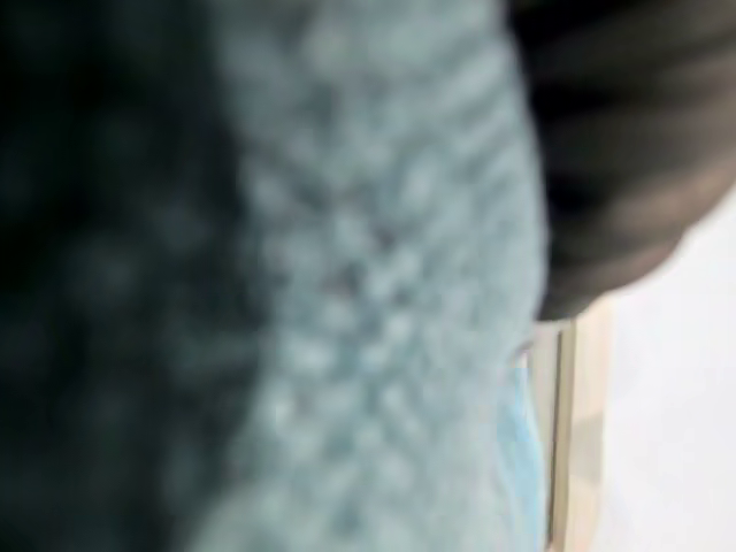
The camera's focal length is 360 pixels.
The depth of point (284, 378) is 3.8 centimetres.
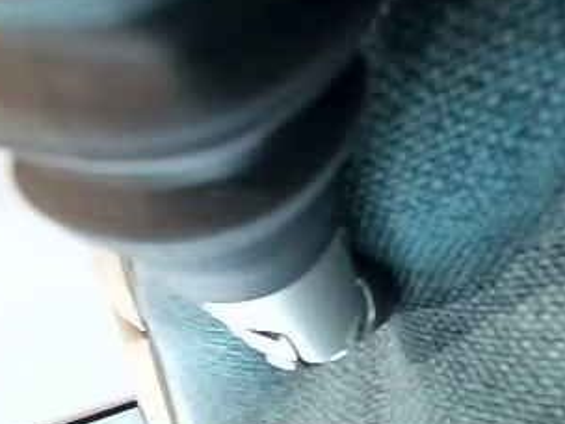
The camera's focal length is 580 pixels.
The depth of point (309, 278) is 8.9 centimetres.
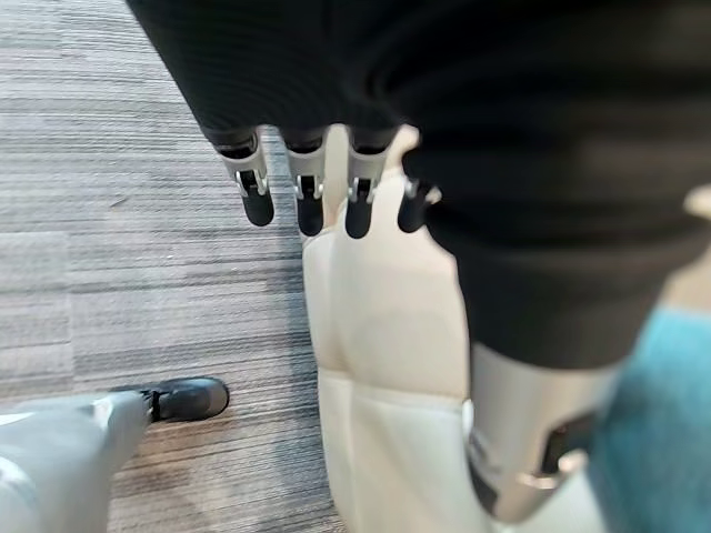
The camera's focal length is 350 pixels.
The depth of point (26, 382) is 48.9 centimetres.
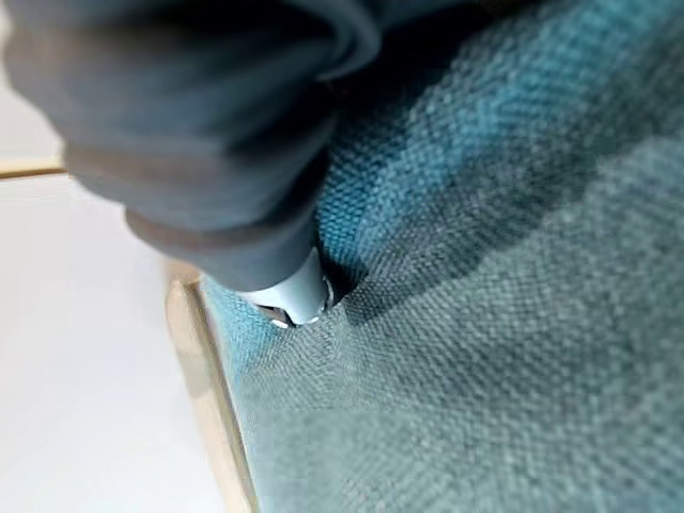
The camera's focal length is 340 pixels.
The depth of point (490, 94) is 6.6 centimetres.
